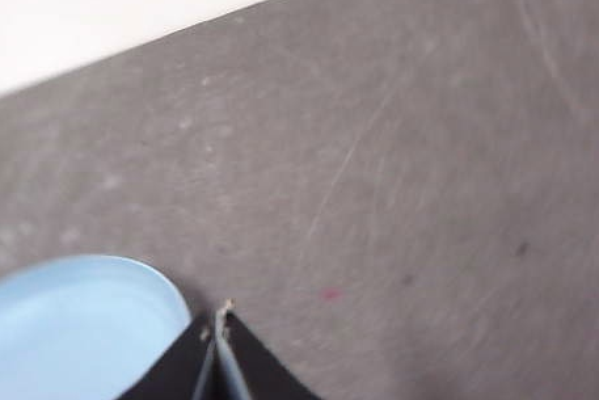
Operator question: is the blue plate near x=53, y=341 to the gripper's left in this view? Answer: Yes.
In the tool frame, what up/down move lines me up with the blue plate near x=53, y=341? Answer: Down 4.7 inches.
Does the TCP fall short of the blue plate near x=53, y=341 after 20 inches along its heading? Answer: No.
